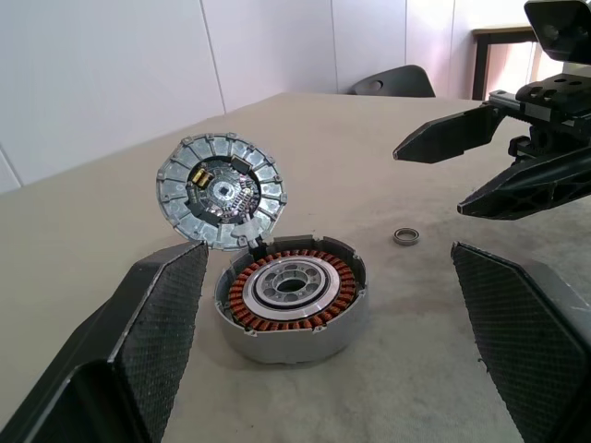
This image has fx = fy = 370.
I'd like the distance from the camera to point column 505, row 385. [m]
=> 0.078 m
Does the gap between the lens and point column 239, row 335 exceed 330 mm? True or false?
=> false
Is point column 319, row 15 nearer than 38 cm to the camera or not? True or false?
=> false
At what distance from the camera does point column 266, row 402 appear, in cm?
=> 16.7 cm
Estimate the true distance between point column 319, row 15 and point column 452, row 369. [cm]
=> 88.4 cm
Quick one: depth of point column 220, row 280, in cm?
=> 20.9 cm
